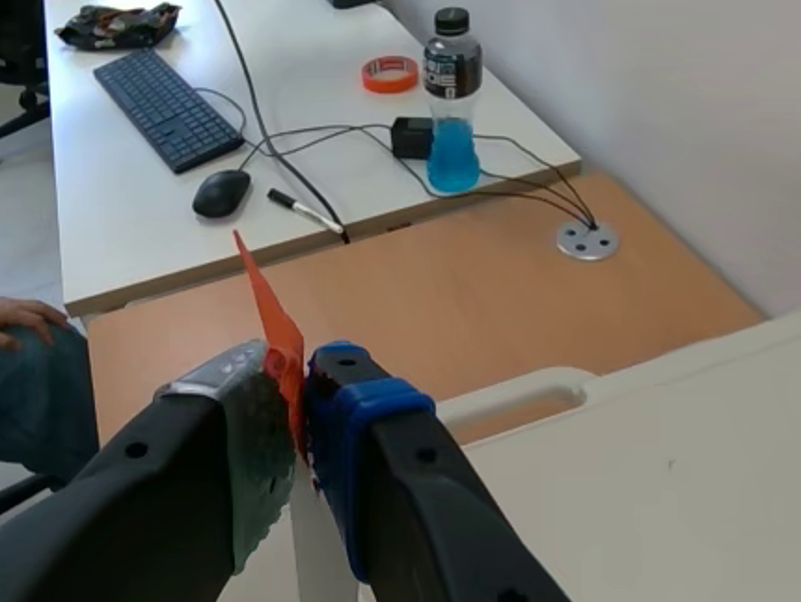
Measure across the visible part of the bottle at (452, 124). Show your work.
Real size ≈ 22.2 cm
Edges: (452, 8), (452, 192)
Size in the image = 192 - 8 = 184 px
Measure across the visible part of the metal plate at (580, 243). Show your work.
Real size ≈ 7.0 cm
Edges: (557, 241), (617, 241)
Size in the image = 617 - 557 = 60 px
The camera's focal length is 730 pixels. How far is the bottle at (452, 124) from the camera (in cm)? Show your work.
Depth = focal length * real size / size in the image = 730 * 22.2 / 184 = 88.1 cm
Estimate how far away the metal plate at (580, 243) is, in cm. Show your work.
Depth = focal length * real size / size in the image = 730 * 7.0 / 60 = 85.2 cm
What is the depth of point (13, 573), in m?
0.066
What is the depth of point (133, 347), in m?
0.817
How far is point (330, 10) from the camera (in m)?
1.363
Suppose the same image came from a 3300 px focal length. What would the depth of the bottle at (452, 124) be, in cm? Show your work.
Depth = focal length * real size / size in the image = 3300 * 22.2 / 184 = 398.2 cm
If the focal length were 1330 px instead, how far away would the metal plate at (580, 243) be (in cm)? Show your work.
Depth = focal length * real size / size in the image = 1330 * 7.0 / 60 = 155.2 cm
